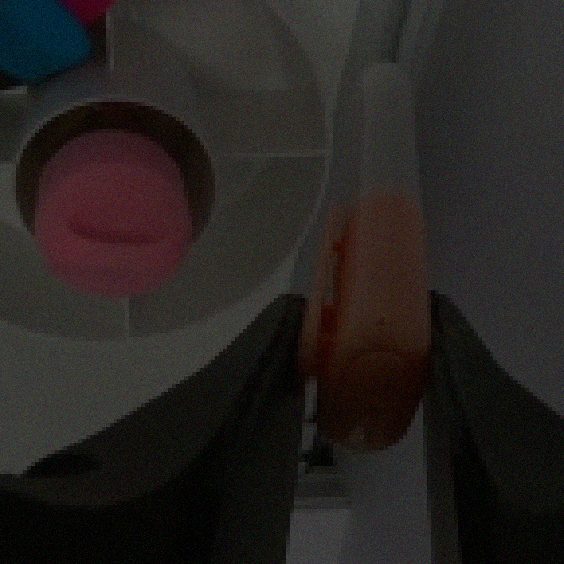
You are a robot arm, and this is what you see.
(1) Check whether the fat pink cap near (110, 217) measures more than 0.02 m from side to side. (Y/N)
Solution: Y.
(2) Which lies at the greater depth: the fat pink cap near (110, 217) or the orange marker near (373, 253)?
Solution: The fat pink cap.
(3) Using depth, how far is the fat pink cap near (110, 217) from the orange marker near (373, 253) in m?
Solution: 0.11 m.
